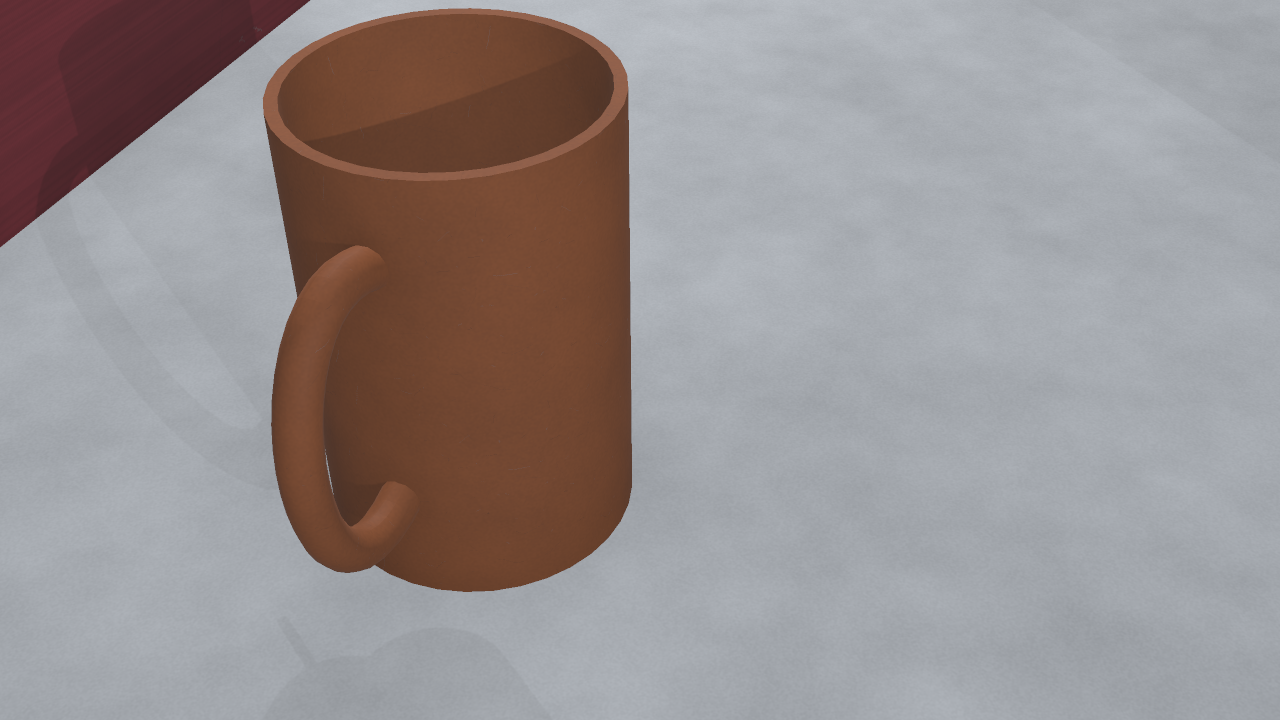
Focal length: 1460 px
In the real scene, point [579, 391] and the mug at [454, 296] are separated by 4 centimetres, point to point.
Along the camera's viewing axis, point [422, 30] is 34 centimetres out.
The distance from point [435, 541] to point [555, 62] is 11 centimetres.
